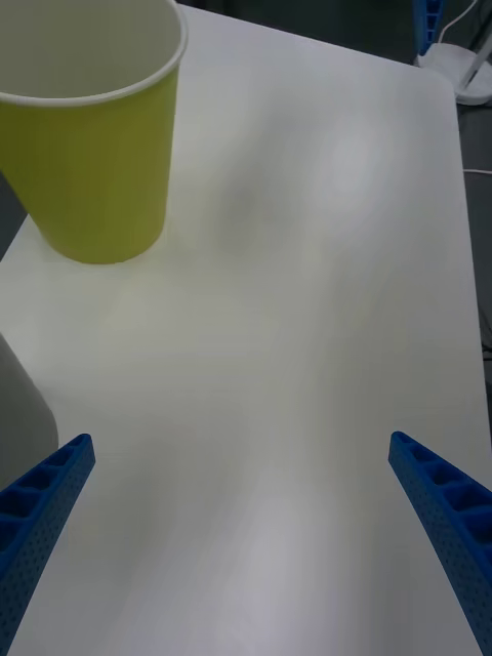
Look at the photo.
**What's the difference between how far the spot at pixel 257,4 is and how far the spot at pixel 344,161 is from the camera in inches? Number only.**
66.6

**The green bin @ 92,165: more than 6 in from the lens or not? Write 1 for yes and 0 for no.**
1

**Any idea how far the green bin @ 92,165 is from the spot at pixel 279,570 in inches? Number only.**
15.6

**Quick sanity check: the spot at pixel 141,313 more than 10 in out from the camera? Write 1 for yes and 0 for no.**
1

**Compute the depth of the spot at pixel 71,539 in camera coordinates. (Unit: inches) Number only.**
14.0

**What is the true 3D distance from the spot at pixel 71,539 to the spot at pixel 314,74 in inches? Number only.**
31.9

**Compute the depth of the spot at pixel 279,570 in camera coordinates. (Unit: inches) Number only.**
14.4

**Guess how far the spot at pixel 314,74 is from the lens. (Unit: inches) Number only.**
28.9

